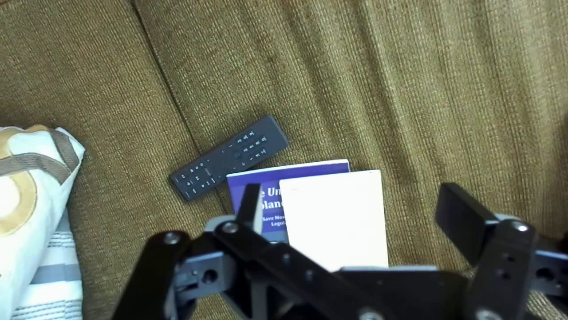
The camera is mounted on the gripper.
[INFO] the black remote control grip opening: 1.6 inches
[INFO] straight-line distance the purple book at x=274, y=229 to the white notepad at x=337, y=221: 3.4 inches
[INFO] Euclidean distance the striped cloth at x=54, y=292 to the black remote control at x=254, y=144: 13.3 inches
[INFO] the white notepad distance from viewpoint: 16.6 inches
